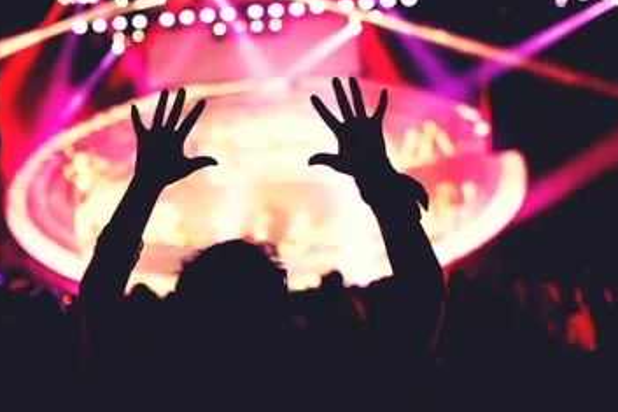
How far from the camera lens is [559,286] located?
32.7 ft

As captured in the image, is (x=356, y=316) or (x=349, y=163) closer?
(x=349, y=163)

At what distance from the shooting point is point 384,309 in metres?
1.70

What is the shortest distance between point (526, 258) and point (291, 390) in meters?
10.1

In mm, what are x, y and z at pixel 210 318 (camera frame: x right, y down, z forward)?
(-153, 175, 1594)

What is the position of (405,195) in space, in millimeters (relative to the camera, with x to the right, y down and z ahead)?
(168, -18, 1746)

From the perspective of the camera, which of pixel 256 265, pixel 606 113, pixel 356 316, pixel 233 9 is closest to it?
pixel 256 265

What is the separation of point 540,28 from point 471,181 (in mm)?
1955

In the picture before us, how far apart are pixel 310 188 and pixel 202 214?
3.82 feet

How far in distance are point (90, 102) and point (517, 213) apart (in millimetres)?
4991

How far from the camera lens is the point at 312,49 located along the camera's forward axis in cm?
1112

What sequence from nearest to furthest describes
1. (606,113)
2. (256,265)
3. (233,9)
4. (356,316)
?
(256,265) → (356,316) → (233,9) → (606,113)

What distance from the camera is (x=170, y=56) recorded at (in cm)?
1128

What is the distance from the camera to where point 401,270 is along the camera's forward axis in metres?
1.69

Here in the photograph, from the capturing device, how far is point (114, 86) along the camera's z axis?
1150 centimetres

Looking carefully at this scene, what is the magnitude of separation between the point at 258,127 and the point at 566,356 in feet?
14.0

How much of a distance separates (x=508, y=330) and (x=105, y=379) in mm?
5791

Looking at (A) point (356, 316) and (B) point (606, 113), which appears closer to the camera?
(A) point (356, 316)

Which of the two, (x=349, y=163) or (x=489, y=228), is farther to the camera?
(x=489, y=228)

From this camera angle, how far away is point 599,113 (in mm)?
11506

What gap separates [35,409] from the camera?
484 cm

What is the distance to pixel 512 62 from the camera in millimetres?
11115

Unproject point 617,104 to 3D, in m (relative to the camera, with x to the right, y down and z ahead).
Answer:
(3.61, -1.19, 11.54)
